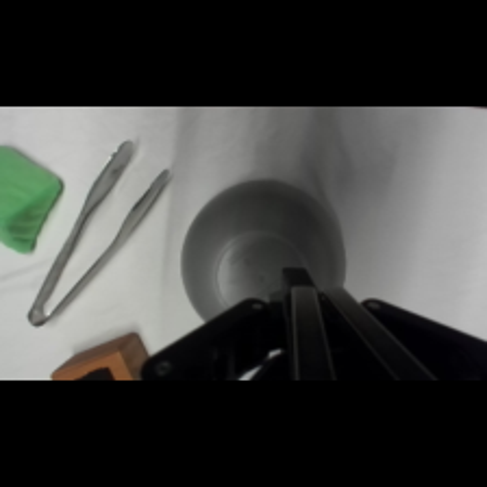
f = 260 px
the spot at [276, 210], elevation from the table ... 48 millimetres.
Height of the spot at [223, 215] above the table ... 44 millimetres.
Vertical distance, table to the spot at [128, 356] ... 28 millimetres.
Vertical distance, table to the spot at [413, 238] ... 0 millimetres.
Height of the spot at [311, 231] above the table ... 52 millimetres.
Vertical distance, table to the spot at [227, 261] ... 54 millimetres.
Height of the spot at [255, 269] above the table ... 57 millimetres.
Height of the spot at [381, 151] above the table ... 0 millimetres.
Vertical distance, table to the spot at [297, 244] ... 54 millimetres.
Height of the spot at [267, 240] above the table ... 55 millimetres.
